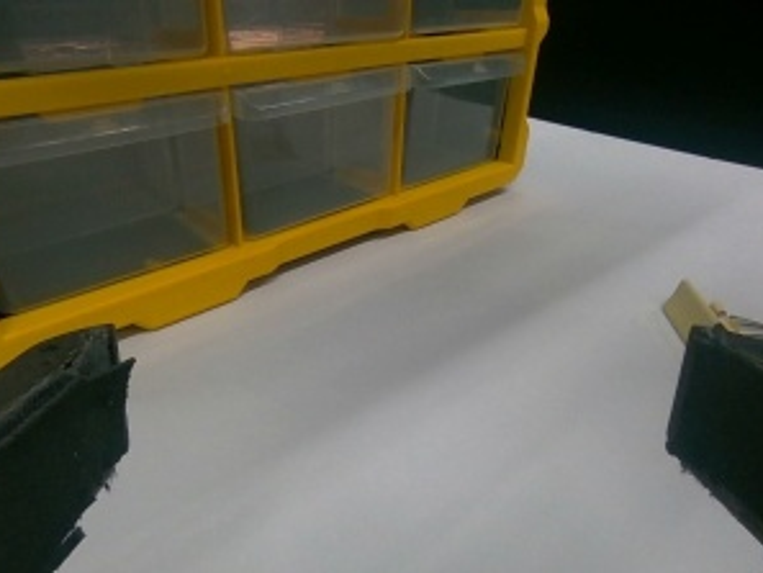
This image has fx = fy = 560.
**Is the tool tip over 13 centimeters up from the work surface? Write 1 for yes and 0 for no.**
0

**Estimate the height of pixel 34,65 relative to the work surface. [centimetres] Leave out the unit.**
12.5

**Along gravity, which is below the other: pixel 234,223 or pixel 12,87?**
pixel 234,223

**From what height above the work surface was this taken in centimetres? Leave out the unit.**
16.5

